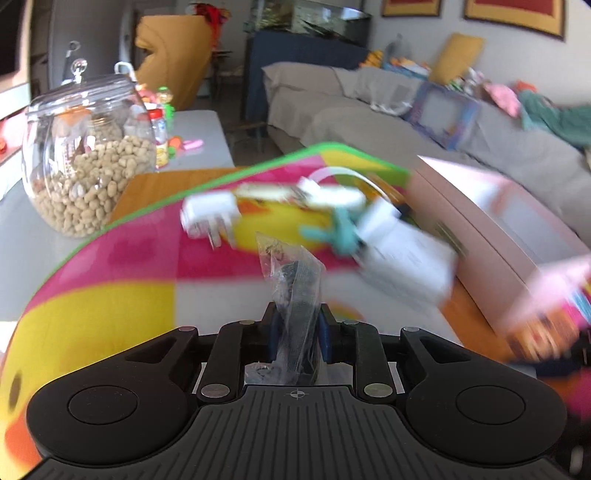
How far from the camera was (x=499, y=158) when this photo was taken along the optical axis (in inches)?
34.17

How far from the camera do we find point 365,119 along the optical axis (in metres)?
1.115

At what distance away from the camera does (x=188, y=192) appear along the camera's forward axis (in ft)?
0.936

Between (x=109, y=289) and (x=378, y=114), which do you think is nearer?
(x=109, y=289)

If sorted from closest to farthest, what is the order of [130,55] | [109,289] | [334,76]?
[109,289] < [334,76] < [130,55]

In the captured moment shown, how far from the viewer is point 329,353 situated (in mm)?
97

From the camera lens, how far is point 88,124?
0.315m

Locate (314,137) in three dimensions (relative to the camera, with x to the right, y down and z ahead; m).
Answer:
(0.081, -0.449, 1.124)

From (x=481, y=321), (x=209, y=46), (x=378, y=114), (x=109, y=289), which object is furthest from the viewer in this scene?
(x=209, y=46)

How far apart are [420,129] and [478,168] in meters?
0.467

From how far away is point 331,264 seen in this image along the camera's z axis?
22.5 centimetres

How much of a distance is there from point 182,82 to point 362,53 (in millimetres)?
1453

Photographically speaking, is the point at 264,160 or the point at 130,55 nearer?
the point at 264,160

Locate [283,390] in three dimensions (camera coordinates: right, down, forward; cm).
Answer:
(-0.3, 3.6, 6.1)

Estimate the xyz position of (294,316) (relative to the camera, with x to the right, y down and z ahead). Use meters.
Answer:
(-0.001, 0.034, 0.123)

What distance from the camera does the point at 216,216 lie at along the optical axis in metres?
0.209

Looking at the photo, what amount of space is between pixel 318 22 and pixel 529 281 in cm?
253.1

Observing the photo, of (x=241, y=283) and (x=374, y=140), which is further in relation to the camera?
(x=374, y=140)

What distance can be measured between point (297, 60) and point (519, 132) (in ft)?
5.393

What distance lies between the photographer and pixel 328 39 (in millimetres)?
1884

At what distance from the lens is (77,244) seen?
36.0 cm

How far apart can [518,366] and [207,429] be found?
23.3 centimetres

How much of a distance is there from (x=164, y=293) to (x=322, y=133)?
1.048m
